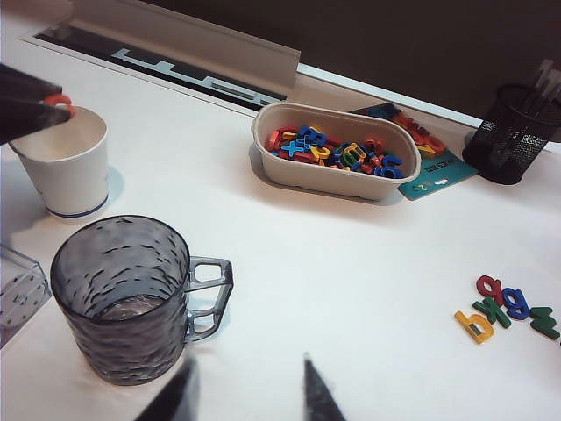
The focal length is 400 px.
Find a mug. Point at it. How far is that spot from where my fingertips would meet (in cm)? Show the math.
Where the fingertips would meet: at (248, 364), depth ≈ 9.6 cm
Mug: at (123, 294), depth ≈ 31.0 cm
Forward = object depth - fingertip depth = 31.0 - 9.6 = 21.4 cm
Right of the fingertips ≈ -11.7 cm
Down from the fingertips ≈ 2.9 cm
Distance = √(forward² + right² + down²) = √(21.4² + (-11.7)² + 2.9²) = 24.6 cm
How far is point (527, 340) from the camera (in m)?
0.364
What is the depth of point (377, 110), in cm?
58.5
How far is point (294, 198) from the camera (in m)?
0.439
